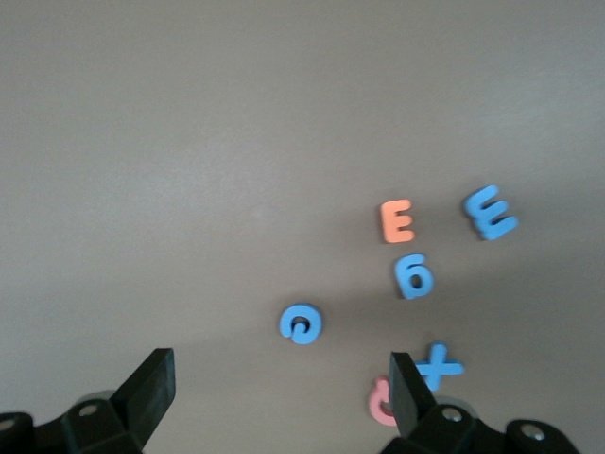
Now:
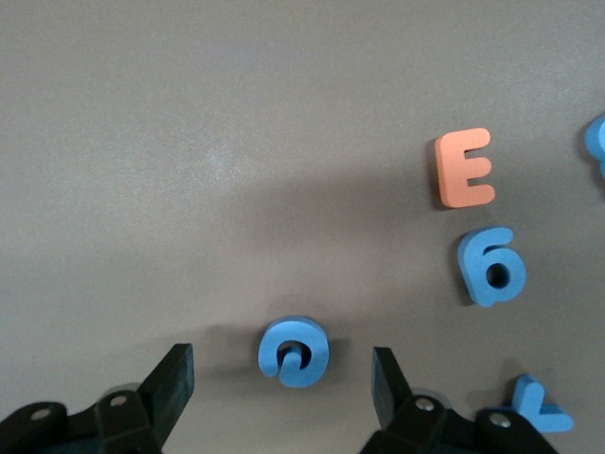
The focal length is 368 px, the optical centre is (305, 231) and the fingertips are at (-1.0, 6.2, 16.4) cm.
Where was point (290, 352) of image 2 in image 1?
[298, 323]
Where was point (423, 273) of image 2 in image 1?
[374, 279]
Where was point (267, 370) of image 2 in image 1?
[285, 333]
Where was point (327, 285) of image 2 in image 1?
[320, 285]
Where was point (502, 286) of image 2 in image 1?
[419, 287]
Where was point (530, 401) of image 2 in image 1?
[438, 356]
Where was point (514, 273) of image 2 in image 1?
[426, 280]
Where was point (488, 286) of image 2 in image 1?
[411, 287]
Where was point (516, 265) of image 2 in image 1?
[427, 275]
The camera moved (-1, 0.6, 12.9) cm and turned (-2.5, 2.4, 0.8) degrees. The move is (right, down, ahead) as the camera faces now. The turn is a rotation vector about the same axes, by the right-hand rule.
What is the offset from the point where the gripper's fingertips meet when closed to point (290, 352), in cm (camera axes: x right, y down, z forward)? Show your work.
Match in image 1: (298, 323)
Lens distortion: small
Without the rotation = (298, 323) rotated by (2.5, -2.4, -0.8) degrees = (284, 306)
Parallax in y = 306 - 352 = -46 px
Pixels from centre = 306 - 231 = 75 px
Depth = (focal length * move down - pixels from centre * move ahead) / parallax = (368 * 0.6 - 75 * 12.9) / (-46) = (220.8 - 967.5) / (-46) = -746.7 / (-46) = 16.2 cm
Right of the camera = (x - centre x) * depth / focal length = (290 - 305) * 16.2 / 368 = -0.7 cm
Down from the camera = (y - centre y) * depth / focal length = (352 - 231) * 16.2 / 368 = 5.3 cm
From the fingertips = (right, down, depth) - fingertips = (-0.7, 5.3, 16.2) - (-1.0, 6.2, 16.4) = (0.3, -0.9, -0.2) cm
If I closed now, would that point be between the fingertips? yes
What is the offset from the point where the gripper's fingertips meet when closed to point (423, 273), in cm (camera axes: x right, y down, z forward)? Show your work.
Match in image 1: (374, 279)
Lens distortion: small
Without the rotation = (374, 279) rotated by (2.5, -2.4, -0.8) degrees = (358, 262)
Parallax in x = 358 - 423 = -65 px
Pixels from centre = 358 - 305 = 53 px
Depth = (focal length * move right - pixels from centre * move ahead) / parallax = (368 * (-1) - 53 * 12.9) / (-65) = (-368 - 683.7) / (-65) = -1051.7 / (-65) = 16.2 cm
Right of the camera = (x - centre x) * depth / focal length = (423 - 305) * 16.2 / 368 = 5.2 cm
Down from the camera = (y - centre y) * depth / focal length = (273 - 231) * 16.2 / 368 = 1.8 cm
From the fingertips = (right, down, depth) - fingertips = (5.2, 1.8, 16.2) - (-1.0, 6.2, 16.4) = (6.2, -4.4, -0.2) cm
If I closed now, would that point be between the fingertips? no
